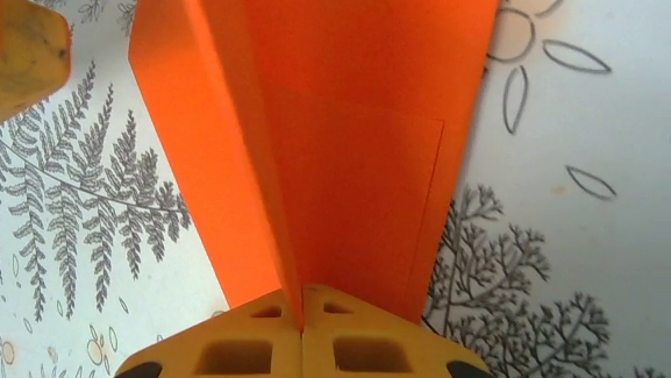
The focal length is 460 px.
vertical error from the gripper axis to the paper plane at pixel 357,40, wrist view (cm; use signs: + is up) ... 5.0
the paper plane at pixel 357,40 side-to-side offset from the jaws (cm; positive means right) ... 1.1
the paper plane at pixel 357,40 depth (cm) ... 9.1
